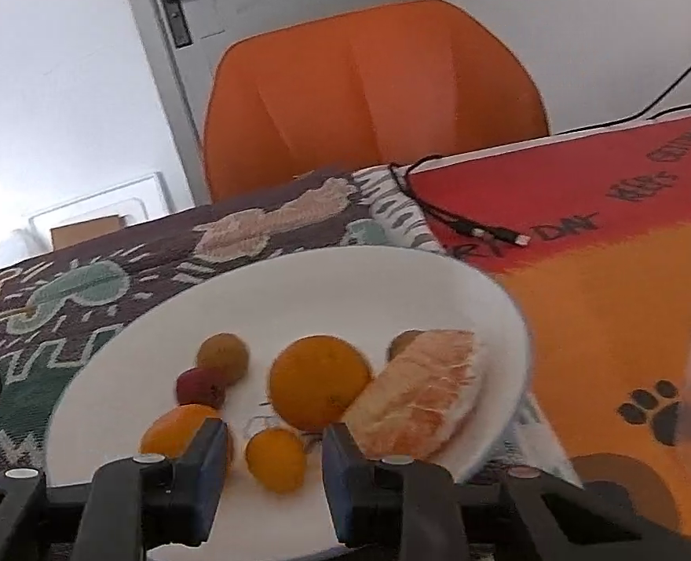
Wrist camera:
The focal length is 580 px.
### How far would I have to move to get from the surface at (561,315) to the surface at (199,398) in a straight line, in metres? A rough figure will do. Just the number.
0.19

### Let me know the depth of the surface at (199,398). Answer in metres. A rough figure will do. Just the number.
0.26

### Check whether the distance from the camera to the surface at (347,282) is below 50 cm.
yes

